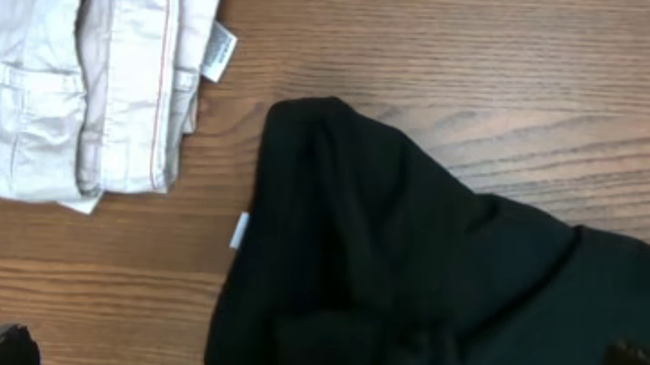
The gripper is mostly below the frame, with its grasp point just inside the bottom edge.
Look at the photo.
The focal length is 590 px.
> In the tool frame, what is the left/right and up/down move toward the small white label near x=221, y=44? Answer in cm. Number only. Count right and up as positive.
-7.0, -4.0
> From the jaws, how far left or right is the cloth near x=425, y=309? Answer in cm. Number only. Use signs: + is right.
6.8
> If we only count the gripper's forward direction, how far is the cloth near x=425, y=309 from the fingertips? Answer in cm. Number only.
22.8
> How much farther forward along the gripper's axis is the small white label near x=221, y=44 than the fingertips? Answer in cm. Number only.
32.8
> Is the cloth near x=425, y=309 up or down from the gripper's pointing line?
down
